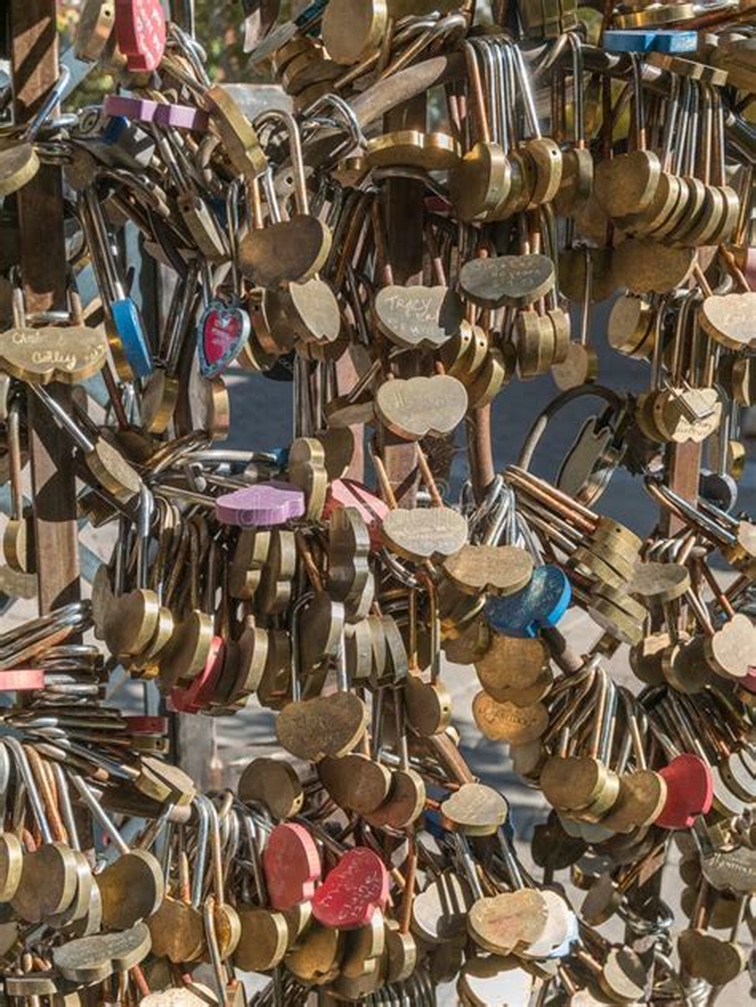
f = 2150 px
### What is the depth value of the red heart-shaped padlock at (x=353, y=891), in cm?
The distance between the lens and the red heart-shaped padlock at (x=353, y=891) is 99.7 cm.

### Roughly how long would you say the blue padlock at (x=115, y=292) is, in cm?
End to end, the blue padlock at (x=115, y=292) spans about 8.7 cm.

